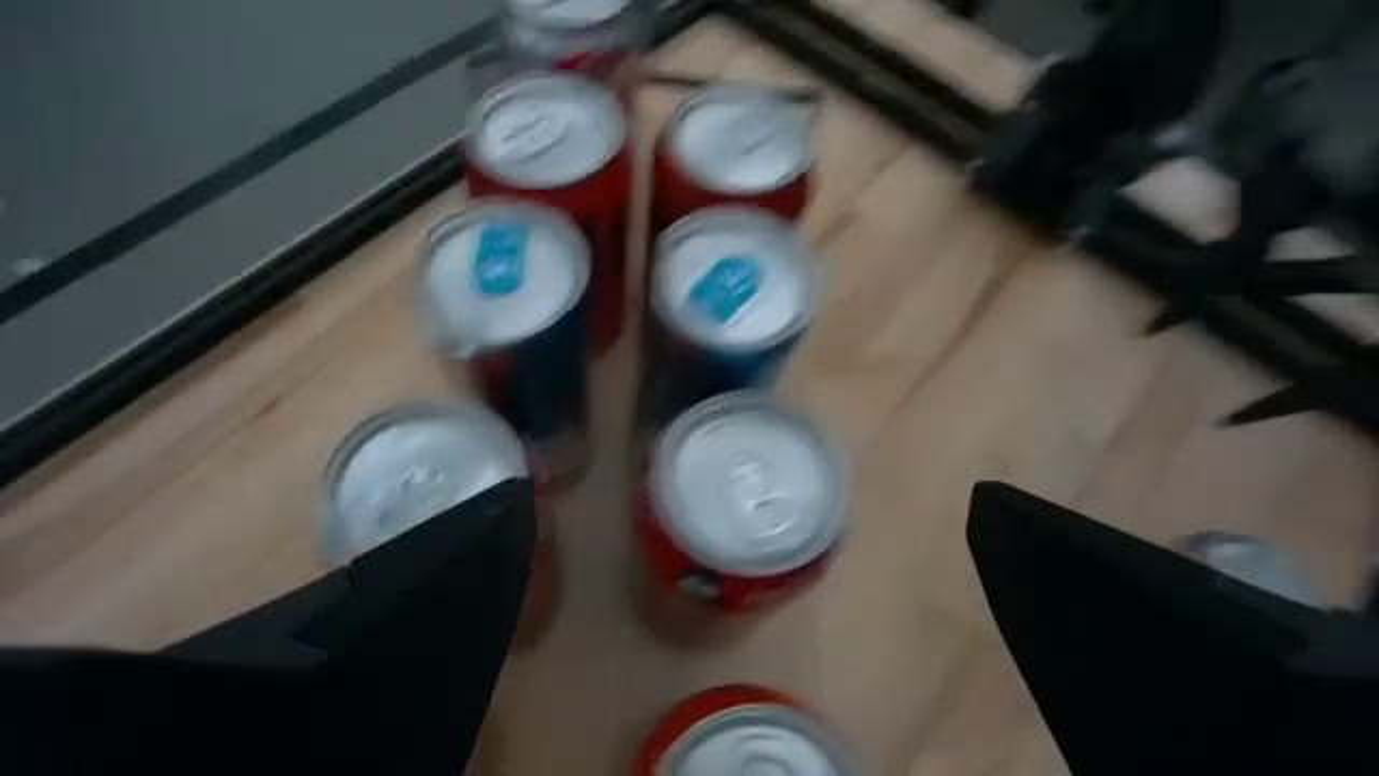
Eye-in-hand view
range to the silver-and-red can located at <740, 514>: 19.3 cm.
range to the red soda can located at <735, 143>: 25.6 cm.
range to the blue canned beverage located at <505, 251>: 20.9 cm.
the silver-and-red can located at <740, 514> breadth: 6.7 cm.
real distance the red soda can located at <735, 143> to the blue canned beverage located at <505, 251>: 9.9 cm.
